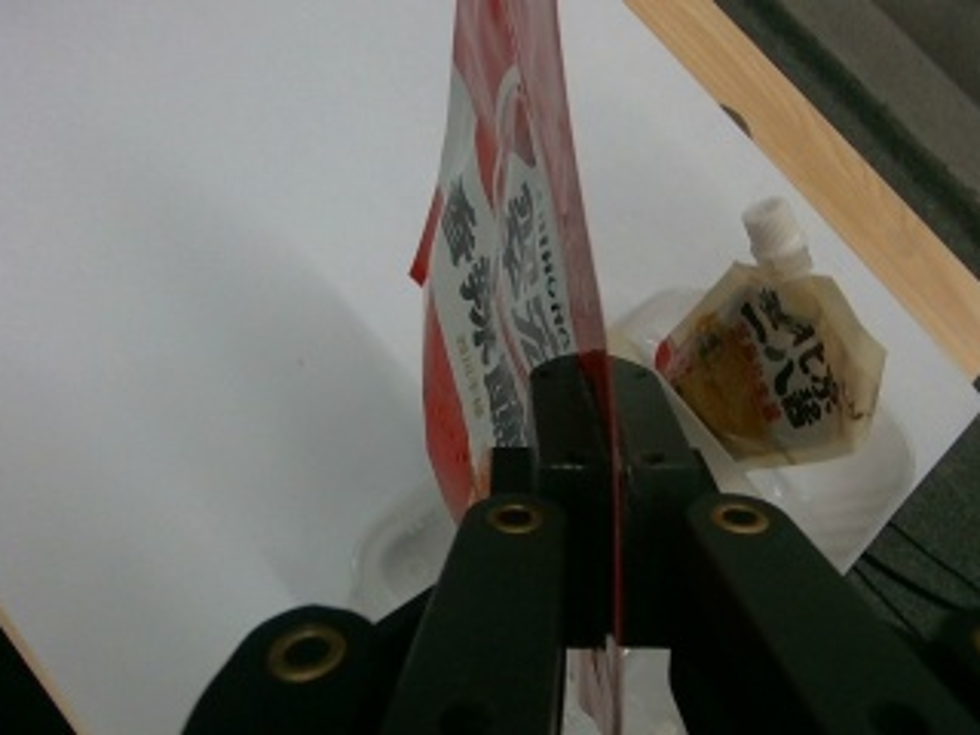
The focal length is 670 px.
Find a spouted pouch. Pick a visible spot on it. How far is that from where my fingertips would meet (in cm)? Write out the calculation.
Where the fingertips would meet: at (581, 405), depth ≈ 11.2 cm
Spouted pouch: at (782, 375), depth ≈ 28.2 cm
Forward = object depth − fingertip depth = 28.2 − 11.2 = 17.0 cm
Right of the fingertips ≈ 9.9 cm
Down from the fingertips ≈ -0.3 cm
Straight-line distance = √(forward² + right² + down²) = √(17.0² + 9.9² + (-0.3)²) = 19.7 cm
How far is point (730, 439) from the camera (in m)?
0.318
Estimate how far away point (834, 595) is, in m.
0.059
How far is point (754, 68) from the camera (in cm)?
50.3
